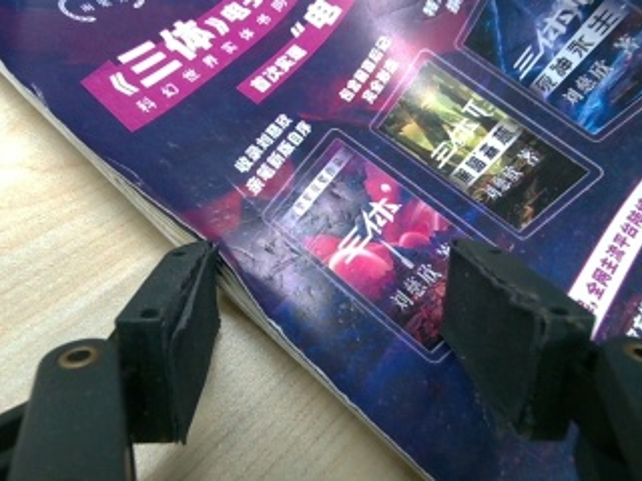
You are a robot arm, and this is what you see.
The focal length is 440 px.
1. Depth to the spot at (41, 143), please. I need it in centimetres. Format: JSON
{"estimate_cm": 12.8}
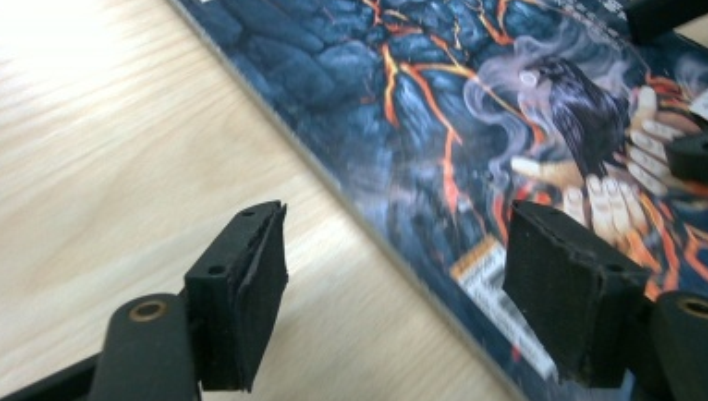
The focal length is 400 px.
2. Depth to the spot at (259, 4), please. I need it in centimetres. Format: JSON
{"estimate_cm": 16.8}
